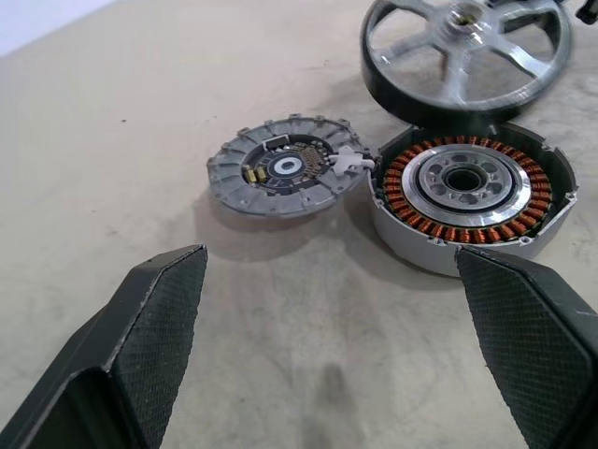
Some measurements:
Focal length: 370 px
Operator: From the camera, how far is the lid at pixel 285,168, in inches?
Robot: 8.4 in
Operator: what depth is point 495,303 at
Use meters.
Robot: 0.084 m
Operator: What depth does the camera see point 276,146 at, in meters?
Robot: 0.234 m
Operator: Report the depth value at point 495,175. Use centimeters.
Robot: 18.2 cm
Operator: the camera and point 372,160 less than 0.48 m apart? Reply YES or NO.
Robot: YES
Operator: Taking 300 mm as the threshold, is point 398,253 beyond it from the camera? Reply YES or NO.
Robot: NO
